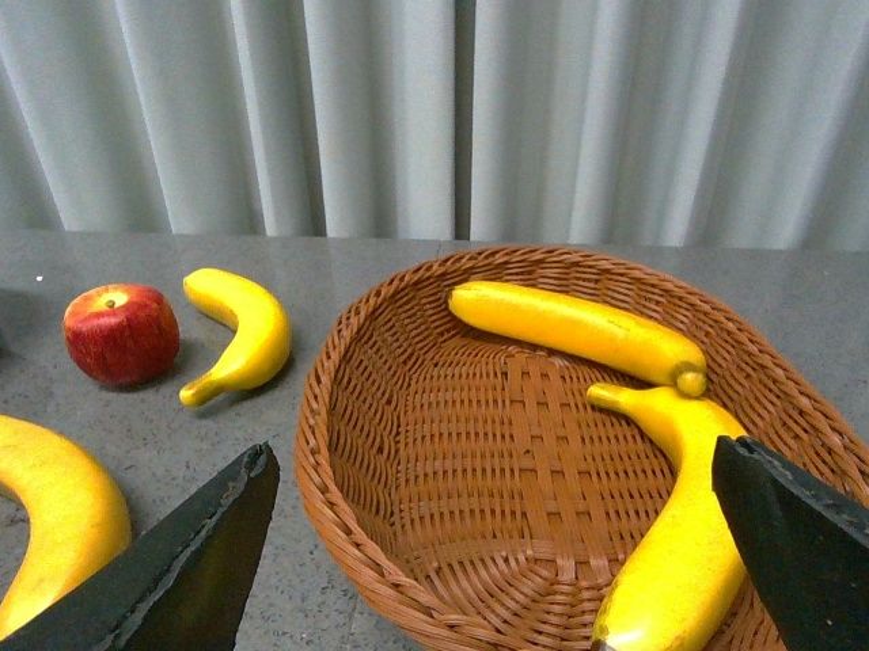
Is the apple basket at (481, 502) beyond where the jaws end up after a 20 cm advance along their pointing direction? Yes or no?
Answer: No.
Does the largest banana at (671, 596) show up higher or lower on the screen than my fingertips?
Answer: In the photo, the largest banana at (671, 596) appears lower than the fingertips.
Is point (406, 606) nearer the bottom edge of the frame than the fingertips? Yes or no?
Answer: Yes.
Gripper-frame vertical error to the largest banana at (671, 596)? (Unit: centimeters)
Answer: It's 11 cm down in the gripper's frame.
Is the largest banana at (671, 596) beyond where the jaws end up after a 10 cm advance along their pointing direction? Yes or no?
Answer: No.
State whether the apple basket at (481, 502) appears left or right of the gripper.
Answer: Going by the photo, right.
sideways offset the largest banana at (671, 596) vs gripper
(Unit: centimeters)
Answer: Something like 8 cm to the right.
